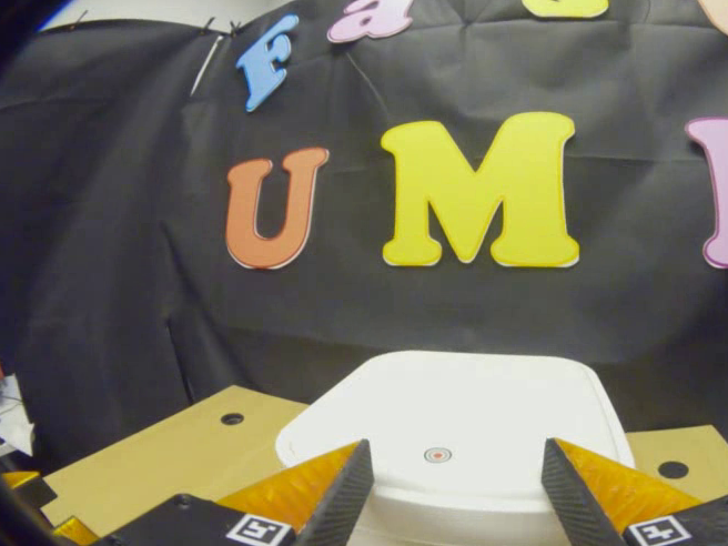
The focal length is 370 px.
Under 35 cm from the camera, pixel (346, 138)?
no
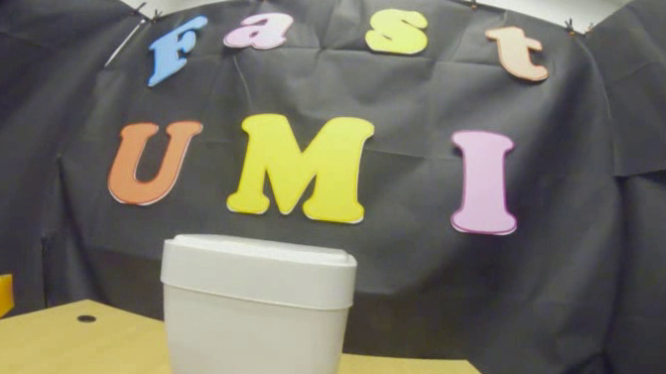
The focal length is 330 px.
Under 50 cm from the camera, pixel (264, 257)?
yes
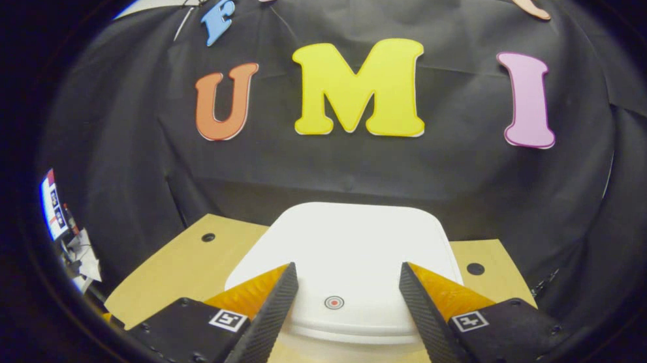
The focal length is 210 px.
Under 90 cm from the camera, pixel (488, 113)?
yes
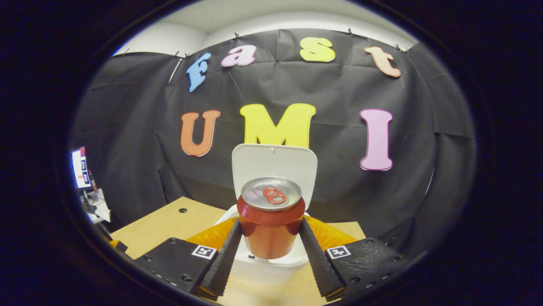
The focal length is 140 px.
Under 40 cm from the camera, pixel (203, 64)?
no
